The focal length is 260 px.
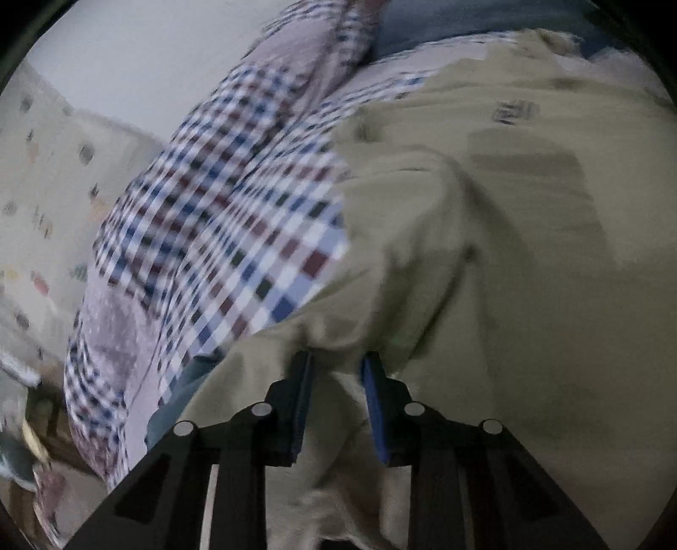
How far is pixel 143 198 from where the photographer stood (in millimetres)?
422

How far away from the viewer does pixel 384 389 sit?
0.092m

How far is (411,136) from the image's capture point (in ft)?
0.702

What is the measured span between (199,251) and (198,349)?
0.254m

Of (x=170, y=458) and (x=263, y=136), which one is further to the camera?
(x=263, y=136)

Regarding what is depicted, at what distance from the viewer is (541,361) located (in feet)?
0.304

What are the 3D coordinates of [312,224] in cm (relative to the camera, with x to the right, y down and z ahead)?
(-2.2, -6.9, 25.4)

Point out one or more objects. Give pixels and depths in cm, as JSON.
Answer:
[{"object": "bed", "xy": [220, 220], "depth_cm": 48.2}, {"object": "beige shirt", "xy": [487, 237], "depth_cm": 13.4}]

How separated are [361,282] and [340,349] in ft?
0.131

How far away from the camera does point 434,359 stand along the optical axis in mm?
124

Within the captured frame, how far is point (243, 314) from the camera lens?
26.7 cm

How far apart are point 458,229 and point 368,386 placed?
0.337 feet

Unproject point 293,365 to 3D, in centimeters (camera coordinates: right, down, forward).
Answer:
(-1.7, 3.1, 10.7)

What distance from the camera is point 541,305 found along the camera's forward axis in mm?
103

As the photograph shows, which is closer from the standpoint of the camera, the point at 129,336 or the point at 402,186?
the point at 402,186

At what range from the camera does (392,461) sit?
0.067 metres

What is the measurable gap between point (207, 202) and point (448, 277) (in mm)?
516

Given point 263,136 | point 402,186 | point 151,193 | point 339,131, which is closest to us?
point 402,186
